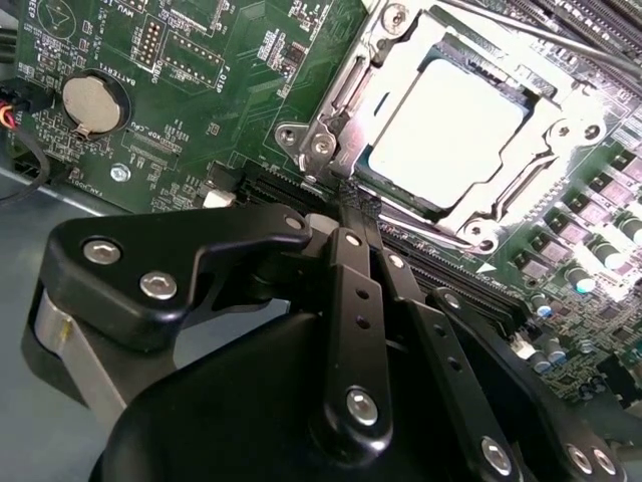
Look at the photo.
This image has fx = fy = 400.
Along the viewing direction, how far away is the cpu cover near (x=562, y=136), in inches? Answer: 5.4
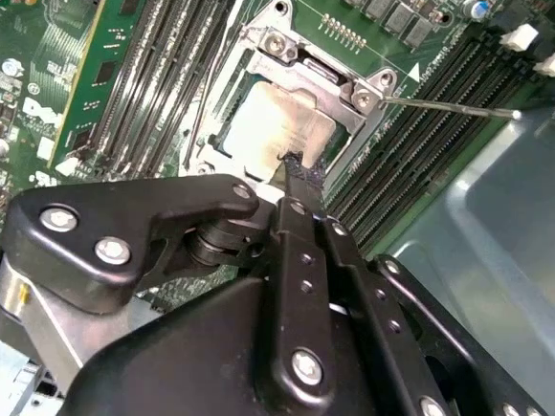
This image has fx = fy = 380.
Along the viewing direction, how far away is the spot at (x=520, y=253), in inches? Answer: 5.9
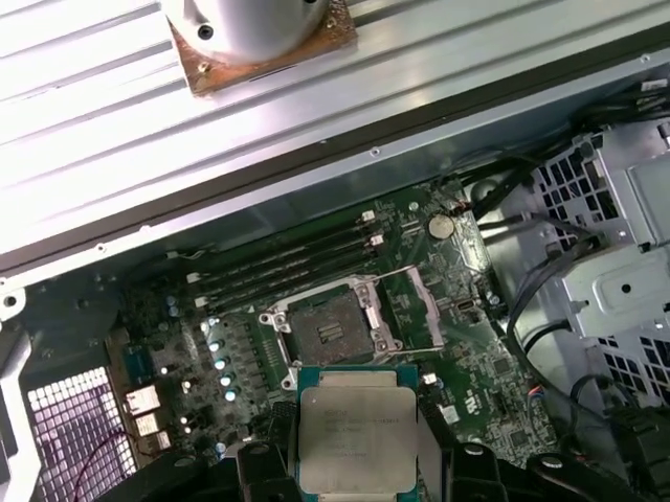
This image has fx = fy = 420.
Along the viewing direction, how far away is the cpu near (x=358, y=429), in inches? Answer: 5.9
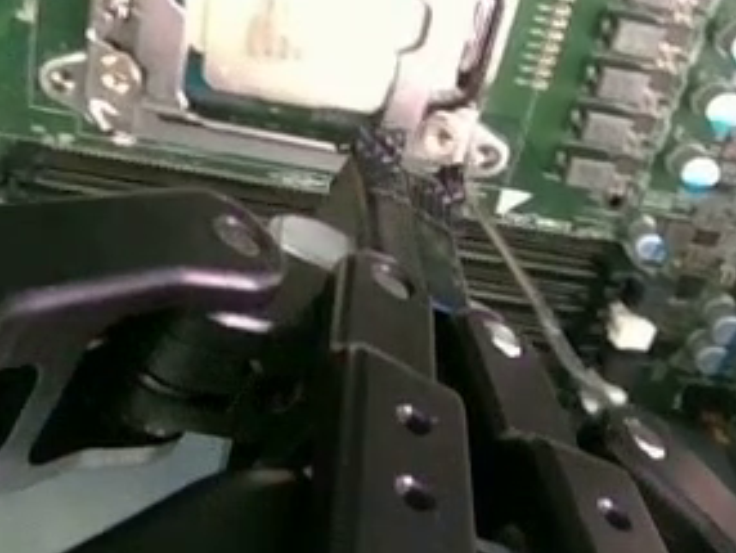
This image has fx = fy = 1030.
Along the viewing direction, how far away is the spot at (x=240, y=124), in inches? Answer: 8.6
